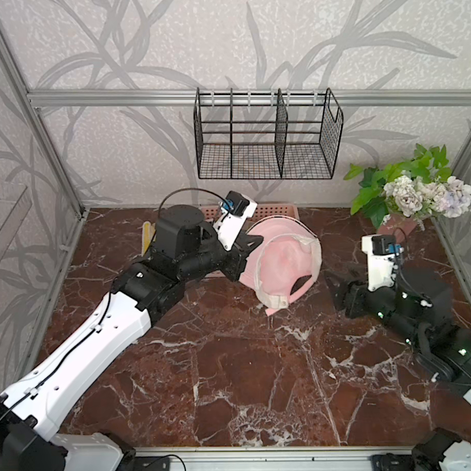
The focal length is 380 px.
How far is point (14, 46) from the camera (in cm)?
87.5
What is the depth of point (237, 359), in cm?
91.0
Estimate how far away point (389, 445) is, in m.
0.803
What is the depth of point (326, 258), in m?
1.099
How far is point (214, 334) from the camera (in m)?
0.956
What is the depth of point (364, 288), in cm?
62.1
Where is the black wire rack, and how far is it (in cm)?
(240, 135), 107.5 cm
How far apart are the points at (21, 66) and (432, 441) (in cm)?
118.4
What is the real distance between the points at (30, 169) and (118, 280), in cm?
67.2
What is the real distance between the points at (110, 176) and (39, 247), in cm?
29.5
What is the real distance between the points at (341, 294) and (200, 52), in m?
0.656
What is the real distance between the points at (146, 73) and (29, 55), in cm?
26.9
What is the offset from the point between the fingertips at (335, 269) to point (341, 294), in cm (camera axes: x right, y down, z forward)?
-1.1, 3.5, -8.1
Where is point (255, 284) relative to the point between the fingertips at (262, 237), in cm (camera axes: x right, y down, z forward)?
-1.0, 9.9, 7.4
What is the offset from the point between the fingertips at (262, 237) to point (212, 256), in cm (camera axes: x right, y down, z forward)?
-8.6, 3.1, -9.5
